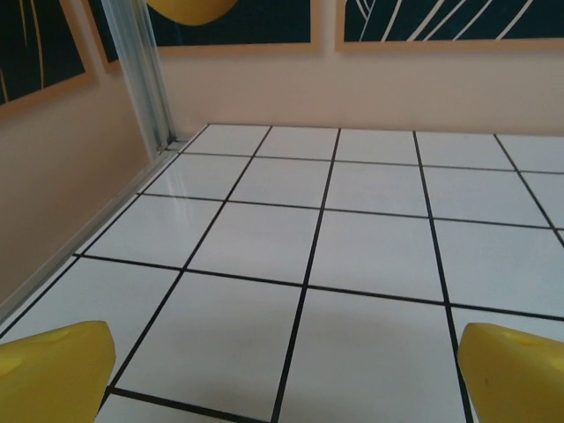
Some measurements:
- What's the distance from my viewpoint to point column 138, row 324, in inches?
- 9.5 inches.
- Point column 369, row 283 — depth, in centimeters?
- 25.9 centimeters.
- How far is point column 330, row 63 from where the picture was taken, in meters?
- 0.454 meters.
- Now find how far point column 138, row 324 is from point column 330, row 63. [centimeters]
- 38.3 centimeters.
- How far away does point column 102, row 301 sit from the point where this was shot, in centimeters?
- 25.9 centimeters.
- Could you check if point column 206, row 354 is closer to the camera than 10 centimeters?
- Nope.
